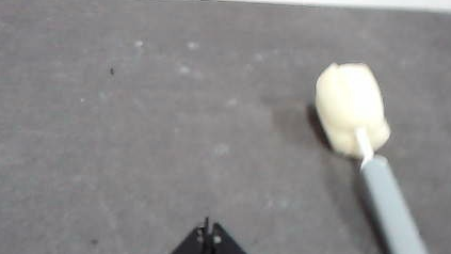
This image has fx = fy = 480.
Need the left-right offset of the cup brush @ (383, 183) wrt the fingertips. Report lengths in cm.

It comes to 12.1 cm to the right.

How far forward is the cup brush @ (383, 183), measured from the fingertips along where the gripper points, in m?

The cup brush @ (383, 183): 0.190 m.

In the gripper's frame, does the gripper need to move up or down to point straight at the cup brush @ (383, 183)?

Move the gripper down.

